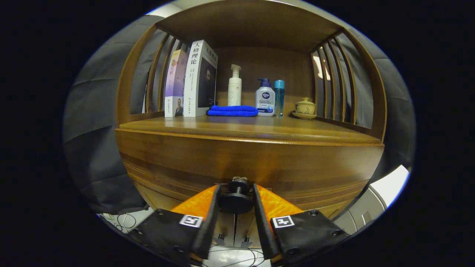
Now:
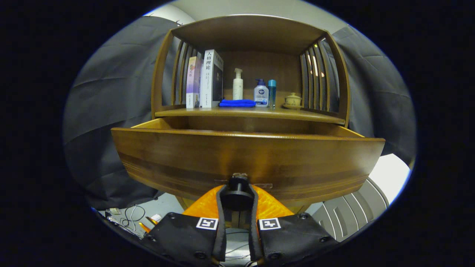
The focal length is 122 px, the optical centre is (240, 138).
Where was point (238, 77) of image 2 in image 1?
[235, 76]
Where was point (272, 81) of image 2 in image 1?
[280, 82]
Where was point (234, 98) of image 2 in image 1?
[230, 103]
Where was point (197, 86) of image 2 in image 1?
[180, 87]
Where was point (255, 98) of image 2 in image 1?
[257, 104]
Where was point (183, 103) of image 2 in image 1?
[162, 110]
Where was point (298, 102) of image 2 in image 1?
[312, 109]
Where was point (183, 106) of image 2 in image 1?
[161, 115]
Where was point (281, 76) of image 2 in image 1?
[289, 78]
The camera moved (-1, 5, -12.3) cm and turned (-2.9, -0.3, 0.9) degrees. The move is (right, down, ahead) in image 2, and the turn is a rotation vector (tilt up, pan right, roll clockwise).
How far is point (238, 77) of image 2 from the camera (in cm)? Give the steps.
In image 1: (235, 76)
Lens distortion: too large to triangulate
Depth ≈ 45.7 cm
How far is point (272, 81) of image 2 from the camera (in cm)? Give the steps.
In image 1: (280, 82)
Lens distortion: too large to triangulate
Depth ≈ 43.9 cm
